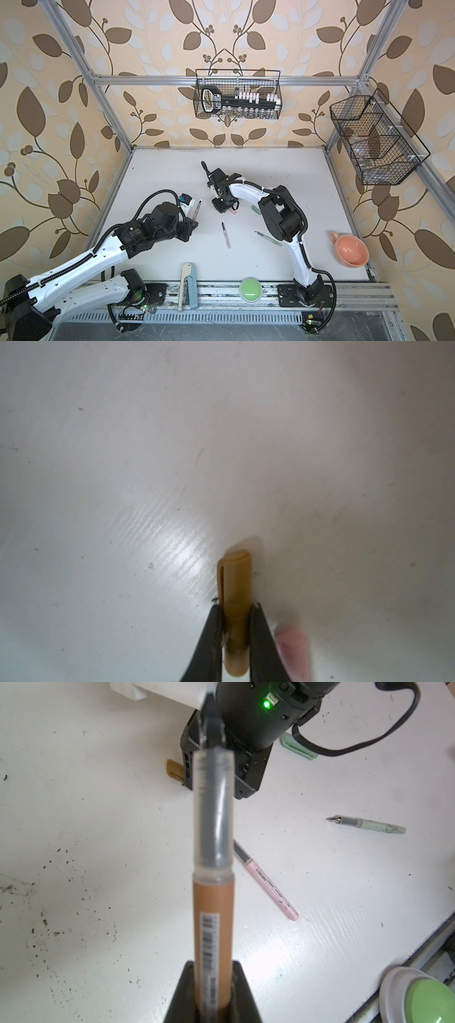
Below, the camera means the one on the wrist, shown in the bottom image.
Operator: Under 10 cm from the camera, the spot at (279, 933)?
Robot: No
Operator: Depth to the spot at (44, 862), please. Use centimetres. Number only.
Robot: 20.4
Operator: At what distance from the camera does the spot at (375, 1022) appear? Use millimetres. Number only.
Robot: 278
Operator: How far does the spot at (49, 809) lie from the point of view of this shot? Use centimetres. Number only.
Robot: 21.4
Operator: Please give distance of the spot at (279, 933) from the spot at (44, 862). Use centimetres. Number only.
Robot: 24.6
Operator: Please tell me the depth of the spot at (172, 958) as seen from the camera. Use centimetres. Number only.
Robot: 22.3
